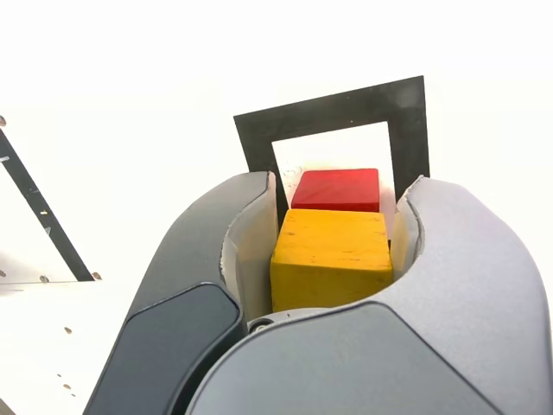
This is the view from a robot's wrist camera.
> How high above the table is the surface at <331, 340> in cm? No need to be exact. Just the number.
14
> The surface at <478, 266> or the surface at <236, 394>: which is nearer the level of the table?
surface at <478, 266>
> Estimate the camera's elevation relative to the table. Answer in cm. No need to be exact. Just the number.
18
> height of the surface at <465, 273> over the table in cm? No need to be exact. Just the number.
12
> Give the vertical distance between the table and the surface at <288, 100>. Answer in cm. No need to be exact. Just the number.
0
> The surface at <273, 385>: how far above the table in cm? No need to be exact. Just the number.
14
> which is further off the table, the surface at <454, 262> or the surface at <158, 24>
surface at <454, 262>
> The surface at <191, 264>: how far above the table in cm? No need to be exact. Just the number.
12
